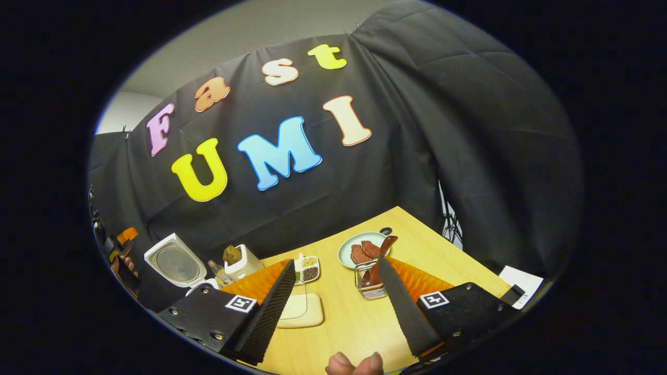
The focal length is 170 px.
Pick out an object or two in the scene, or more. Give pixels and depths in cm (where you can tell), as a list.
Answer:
- wooden table [354, 323]
- clear chopstick holder [369, 288]
- flat cream board [301, 311]: 37.1 cm
- reddish-brown wooden spoon [387, 243]: 36.5 cm
- cooker [176, 266]

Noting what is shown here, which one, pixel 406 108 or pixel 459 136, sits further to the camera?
pixel 406 108

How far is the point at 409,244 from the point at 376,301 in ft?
0.856

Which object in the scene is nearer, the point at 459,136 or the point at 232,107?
the point at 459,136

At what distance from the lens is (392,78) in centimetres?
66.0

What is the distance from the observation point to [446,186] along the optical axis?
69.5 centimetres

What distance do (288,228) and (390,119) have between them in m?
0.844

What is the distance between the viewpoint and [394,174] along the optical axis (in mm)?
842

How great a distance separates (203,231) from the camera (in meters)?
0.689

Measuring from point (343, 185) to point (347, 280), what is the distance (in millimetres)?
514

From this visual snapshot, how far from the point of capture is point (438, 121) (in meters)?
0.584

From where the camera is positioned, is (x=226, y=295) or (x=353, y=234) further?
(x=353, y=234)

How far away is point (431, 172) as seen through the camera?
30.10 inches

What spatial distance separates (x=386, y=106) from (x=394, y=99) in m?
0.068

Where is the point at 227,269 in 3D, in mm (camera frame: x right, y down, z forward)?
(-417, 345, 486)

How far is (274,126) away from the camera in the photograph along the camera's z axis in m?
0.702

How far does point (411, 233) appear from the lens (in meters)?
0.577

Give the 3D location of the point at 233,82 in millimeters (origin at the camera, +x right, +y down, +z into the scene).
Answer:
(-535, -663, 576)
